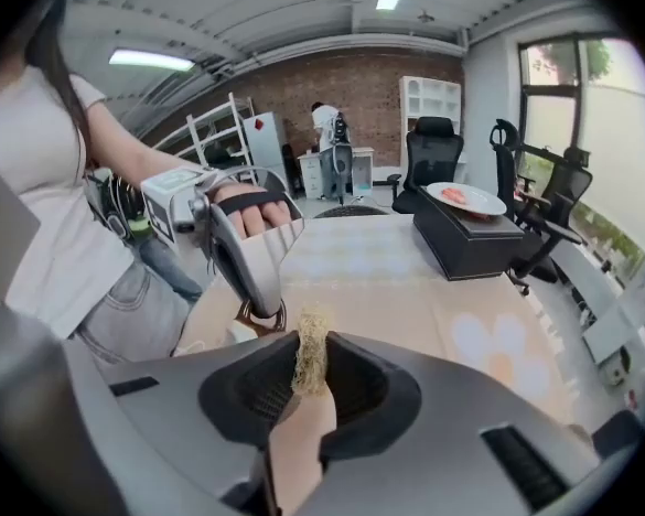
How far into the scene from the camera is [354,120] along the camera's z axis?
88.72 inches

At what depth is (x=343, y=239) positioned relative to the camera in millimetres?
374

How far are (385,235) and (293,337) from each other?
33.0 cm

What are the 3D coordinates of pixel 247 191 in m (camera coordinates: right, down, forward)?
(-0.080, -0.071, 0.161)

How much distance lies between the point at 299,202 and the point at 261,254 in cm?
286.1

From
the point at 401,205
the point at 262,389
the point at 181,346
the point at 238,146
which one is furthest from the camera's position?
the point at 238,146

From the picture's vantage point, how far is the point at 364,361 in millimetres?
73

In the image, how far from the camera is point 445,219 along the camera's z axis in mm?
241

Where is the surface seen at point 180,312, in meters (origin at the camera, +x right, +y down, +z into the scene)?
(-0.257, 0.102, 0.238)

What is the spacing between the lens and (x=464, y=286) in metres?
0.232

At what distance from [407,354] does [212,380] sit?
82 millimetres

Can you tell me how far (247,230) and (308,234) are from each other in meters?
0.271

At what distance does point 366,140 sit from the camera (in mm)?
2441

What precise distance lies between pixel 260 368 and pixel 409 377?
6.1 centimetres

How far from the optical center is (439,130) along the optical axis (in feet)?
3.371

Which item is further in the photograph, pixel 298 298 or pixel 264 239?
pixel 298 298

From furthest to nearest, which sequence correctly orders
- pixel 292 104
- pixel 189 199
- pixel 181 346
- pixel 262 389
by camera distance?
pixel 292 104
pixel 181 346
pixel 189 199
pixel 262 389

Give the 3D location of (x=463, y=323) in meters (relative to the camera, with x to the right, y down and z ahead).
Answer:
(0.198, 0.093, 0.188)

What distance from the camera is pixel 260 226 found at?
0.488 ft

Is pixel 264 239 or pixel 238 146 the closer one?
pixel 264 239

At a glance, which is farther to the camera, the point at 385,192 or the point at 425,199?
the point at 385,192

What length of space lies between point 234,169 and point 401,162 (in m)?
3.204

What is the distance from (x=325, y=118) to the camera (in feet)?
5.912
